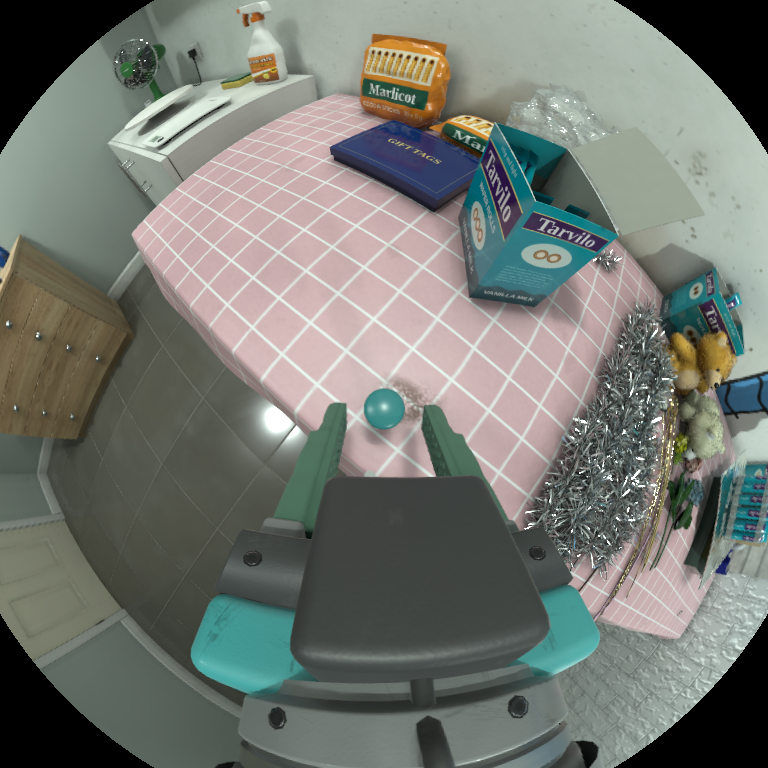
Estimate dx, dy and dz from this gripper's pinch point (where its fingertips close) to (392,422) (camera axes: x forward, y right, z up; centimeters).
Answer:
(-0.9, 0.5, -0.3)

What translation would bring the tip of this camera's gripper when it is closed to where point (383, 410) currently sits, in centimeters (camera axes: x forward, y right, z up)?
(-0.8, -0.1, 0.4)

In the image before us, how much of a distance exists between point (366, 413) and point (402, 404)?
0.87 inches

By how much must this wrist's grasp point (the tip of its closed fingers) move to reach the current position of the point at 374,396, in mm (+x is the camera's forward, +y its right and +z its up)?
(-7, -6, 13)

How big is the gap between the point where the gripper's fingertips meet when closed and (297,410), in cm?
12.0

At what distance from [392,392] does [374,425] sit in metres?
0.022

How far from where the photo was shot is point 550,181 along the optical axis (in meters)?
0.204

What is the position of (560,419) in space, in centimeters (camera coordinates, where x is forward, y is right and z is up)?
(26.2, 20.3, -4.1)

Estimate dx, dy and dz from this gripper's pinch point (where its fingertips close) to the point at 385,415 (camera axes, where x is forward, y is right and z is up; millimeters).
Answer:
(-9, 0, 1)

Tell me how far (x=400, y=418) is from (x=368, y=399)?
2.2cm

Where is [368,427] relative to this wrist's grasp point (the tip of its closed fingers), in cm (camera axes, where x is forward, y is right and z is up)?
(8.5, -1.5, -2.1)

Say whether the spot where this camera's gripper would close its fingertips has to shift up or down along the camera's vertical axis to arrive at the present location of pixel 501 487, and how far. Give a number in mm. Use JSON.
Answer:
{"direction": "down", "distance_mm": 87}

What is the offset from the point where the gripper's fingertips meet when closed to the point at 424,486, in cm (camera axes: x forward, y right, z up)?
(-12.2, 0.7, 0.2)

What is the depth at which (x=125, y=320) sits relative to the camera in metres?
1.010

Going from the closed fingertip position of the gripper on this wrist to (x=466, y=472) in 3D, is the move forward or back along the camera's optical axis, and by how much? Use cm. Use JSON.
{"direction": "back", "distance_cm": 6.9}

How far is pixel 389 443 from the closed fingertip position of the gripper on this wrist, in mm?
91

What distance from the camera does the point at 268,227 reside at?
11.42 inches

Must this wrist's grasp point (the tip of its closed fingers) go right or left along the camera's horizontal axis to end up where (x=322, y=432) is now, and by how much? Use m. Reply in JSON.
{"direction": "left", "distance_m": 0.030}

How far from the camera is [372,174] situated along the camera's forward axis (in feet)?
0.999

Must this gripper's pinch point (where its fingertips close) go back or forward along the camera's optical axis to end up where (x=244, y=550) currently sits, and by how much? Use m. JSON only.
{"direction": "back", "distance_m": 0.119}
